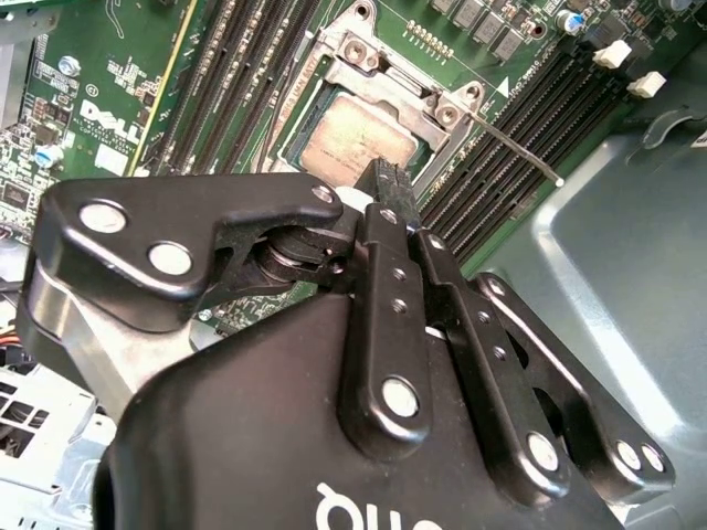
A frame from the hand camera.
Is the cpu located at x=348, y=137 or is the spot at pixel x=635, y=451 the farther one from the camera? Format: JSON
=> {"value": "cpu located at x=348, y=137"}
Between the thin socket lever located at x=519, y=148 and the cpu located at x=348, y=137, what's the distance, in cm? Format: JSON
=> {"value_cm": 7.9}
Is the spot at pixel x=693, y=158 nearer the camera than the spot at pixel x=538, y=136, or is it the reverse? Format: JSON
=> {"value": "spot at pixel x=693, y=158"}
